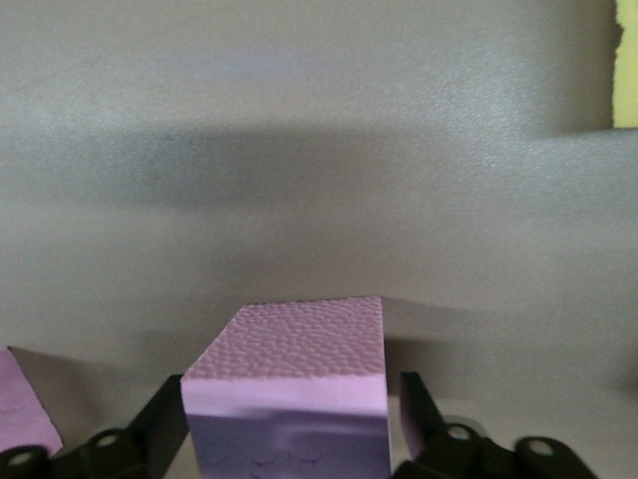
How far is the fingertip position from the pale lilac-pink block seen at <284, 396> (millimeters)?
54 millimeters

